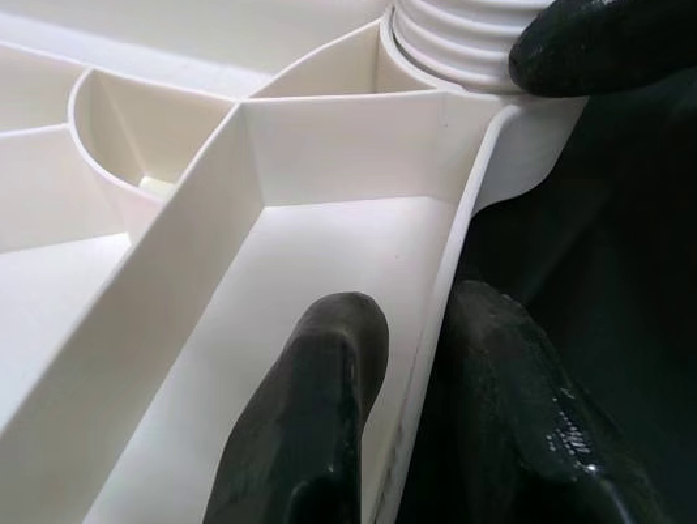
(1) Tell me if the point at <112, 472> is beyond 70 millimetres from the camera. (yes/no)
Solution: yes
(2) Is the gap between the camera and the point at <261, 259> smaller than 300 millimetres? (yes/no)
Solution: yes
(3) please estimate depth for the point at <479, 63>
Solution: 12.3 centimetres or so.
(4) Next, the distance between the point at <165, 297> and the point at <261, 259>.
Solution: Looks like 3.6 centimetres.
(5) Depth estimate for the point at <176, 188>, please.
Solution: It's about 12.1 centimetres away.
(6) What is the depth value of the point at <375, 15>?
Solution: The depth is 16.7 centimetres.
